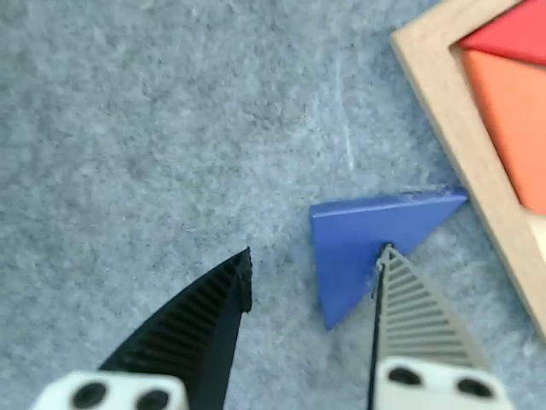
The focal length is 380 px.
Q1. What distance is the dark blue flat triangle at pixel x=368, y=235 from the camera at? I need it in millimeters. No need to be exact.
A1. 122

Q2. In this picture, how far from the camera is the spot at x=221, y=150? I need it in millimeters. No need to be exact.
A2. 122

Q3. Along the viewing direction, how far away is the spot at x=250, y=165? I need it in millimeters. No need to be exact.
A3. 123

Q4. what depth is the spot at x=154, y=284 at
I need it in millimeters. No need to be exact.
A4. 142

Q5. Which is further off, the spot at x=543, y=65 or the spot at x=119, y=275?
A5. spot at x=119, y=275

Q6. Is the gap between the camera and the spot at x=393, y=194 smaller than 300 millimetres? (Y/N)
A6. Y.

